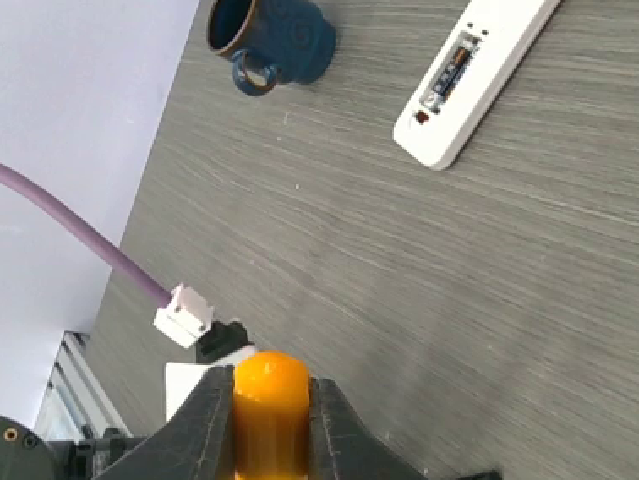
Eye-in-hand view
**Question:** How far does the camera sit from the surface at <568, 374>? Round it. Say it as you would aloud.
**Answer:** twelve inches

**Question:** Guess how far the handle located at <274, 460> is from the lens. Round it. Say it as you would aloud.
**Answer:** five inches

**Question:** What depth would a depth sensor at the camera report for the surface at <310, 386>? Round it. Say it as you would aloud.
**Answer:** five inches

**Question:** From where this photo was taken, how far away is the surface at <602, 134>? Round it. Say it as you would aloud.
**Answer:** thirteen inches

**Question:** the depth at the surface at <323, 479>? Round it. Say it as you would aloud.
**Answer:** three inches

